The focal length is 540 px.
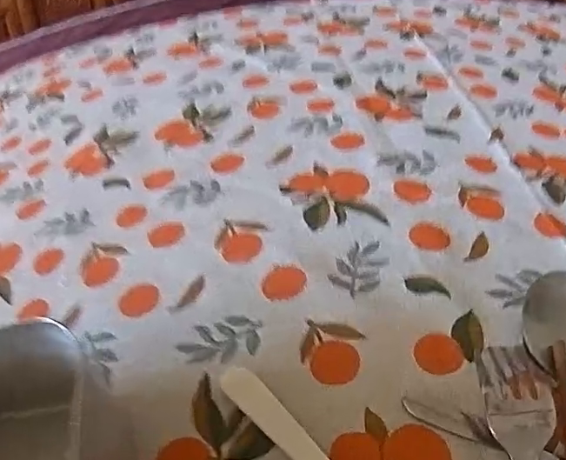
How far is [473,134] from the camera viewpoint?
33.2cm

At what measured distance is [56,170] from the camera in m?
0.358

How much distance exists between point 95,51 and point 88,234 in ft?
1.066

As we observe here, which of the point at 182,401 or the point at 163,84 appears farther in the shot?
the point at 163,84

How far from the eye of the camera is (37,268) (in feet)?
0.925

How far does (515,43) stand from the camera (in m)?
0.461

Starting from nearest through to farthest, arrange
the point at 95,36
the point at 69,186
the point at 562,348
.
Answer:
1. the point at 562,348
2. the point at 69,186
3. the point at 95,36

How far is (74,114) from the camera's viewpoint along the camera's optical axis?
42.1 cm

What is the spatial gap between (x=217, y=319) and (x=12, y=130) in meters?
0.316

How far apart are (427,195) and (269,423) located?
0.512ft

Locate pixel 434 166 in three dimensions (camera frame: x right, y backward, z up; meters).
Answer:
(0.086, -0.307, 0.040)

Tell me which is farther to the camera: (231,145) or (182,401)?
(231,145)

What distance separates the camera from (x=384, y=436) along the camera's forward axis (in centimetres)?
18.3

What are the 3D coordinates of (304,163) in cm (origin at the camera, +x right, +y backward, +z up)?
(1.2, -31.8, 3.9)

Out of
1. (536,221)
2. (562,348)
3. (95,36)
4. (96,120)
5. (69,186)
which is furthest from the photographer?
(95,36)

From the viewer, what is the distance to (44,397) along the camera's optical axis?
0.202 meters

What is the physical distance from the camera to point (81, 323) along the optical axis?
245 millimetres

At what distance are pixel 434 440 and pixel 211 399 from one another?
89 millimetres

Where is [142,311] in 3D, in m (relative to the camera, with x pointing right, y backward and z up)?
(-0.067, -0.245, -0.035)

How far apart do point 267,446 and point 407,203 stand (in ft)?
0.503

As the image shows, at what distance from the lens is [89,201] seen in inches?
12.60

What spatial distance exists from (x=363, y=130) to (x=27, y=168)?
0.242 m

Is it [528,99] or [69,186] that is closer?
[69,186]
